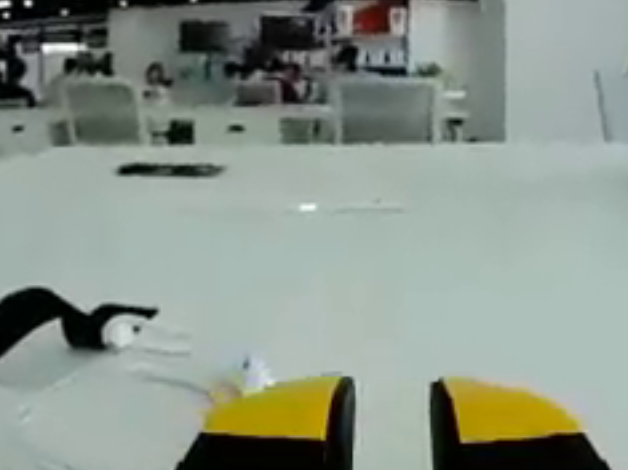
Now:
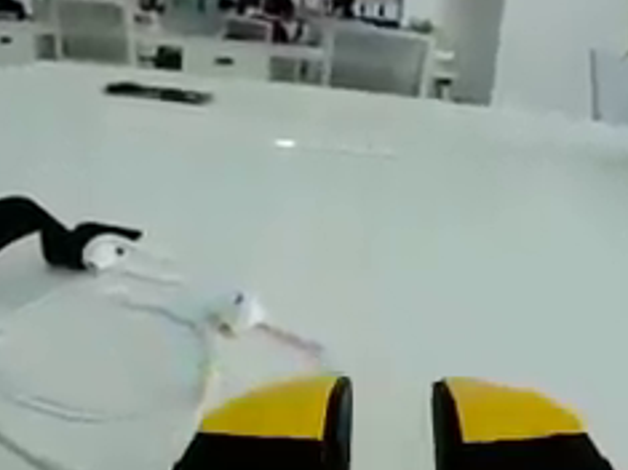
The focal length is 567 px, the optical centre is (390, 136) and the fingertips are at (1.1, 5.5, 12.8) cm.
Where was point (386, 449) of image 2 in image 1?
out of view
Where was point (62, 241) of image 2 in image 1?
[81, 325]
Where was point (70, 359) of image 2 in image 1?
[95, 431]
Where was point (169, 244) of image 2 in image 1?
[183, 319]
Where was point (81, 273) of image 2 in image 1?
[102, 353]
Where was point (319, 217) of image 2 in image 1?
[330, 276]
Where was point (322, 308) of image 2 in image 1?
[331, 364]
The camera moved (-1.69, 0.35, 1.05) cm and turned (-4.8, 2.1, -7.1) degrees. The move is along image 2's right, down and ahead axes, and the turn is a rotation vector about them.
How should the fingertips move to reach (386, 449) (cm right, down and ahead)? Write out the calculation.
In image 1: out of view, so can't triangulate
Depth by eye ≈ 14.5 cm
Right of the camera ≈ -0.1 cm
Down from the camera ≈ 9.0 cm
Offset = (right, down, depth) - fingertips = (-0.1, 9.0, 14.5) - (1.1, 5.5, 12.8) = (-1.2, 3.5, 1.7) cm
Is that point where the fingertips would close? no
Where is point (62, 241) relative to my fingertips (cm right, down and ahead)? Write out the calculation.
In image 1: (81, 325)
Lens distortion: too large to triangulate
Depth by eye ≈ 21.1 cm
Right of the camera ≈ -14.1 cm
Down from the camera ≈ 4.5 cm
Offset = (right, down, depth) - fingertips = (-14.1, 4.5, 21.1) - (1.1, 5.5, 12.8) = (-15.2, -1.0, 8.3) cm
Is that point where the fingertips would close? no
